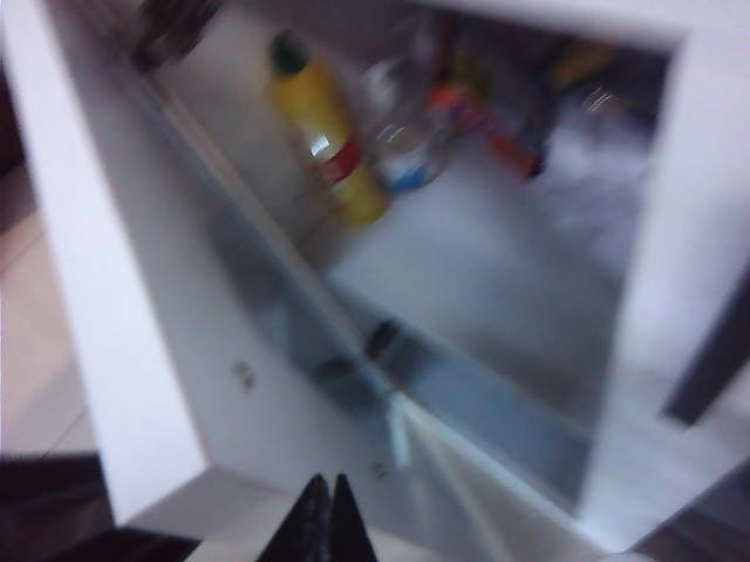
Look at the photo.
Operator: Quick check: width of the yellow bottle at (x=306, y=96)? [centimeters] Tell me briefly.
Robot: The breadth of the yellow bottle at (x=306, y=96) is about 5.6cm.
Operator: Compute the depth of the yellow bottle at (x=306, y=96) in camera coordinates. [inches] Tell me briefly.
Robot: Seen from the camera, the yellow bottle at (x=306, y=96) lies at a depth of 18.5in.
